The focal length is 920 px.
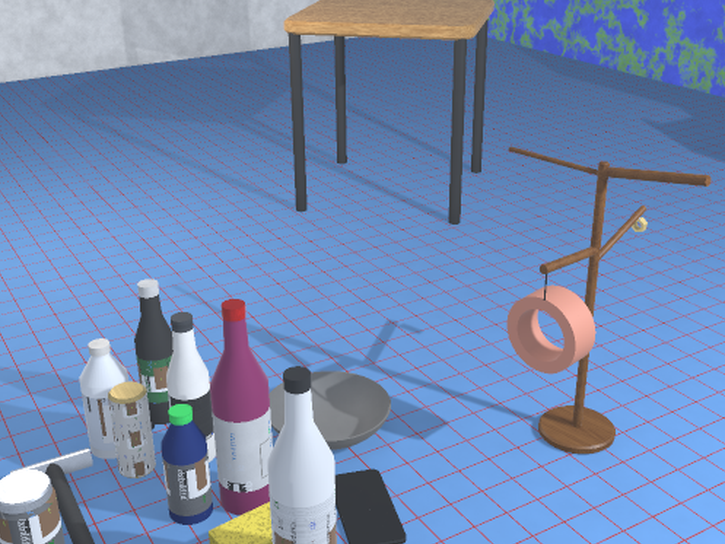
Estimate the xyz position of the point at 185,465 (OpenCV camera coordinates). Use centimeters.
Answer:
(-22.8, 25.0, 118.6)

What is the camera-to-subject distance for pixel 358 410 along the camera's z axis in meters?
1.45

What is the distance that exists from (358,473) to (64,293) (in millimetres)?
848

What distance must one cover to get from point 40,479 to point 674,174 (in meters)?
0.85

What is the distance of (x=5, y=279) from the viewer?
75.86 inches

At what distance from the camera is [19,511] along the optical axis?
1.04 metres

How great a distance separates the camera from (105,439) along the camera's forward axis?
1344mm

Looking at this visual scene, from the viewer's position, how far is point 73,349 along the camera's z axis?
1.66 meters

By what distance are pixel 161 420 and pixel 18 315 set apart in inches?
20.17

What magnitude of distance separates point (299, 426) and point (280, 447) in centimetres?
3.5

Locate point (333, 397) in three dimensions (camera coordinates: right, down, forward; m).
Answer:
(-0.047, 0.201, 1.478)

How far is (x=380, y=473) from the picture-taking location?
1.31m

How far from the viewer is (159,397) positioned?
55.79 inches

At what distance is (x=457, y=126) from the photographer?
6.810ft
